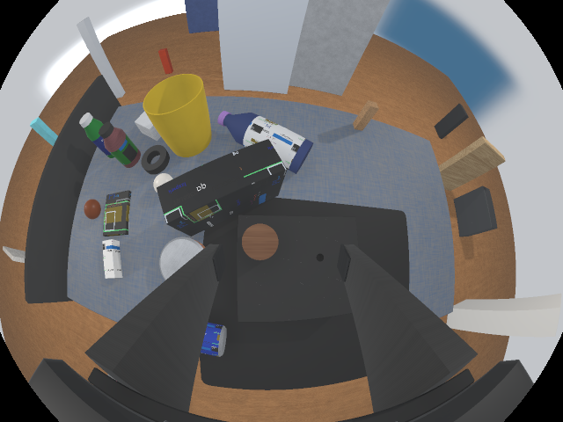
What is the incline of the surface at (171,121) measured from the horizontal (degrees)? 89
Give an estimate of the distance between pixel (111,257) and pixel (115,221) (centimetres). 7.2
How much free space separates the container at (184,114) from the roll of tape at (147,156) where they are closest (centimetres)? 0.9
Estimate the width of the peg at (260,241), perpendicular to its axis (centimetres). 4.5
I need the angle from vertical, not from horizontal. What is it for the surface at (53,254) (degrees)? 0
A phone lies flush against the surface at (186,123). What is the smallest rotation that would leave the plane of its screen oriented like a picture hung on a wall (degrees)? 1
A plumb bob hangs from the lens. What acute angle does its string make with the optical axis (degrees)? 18
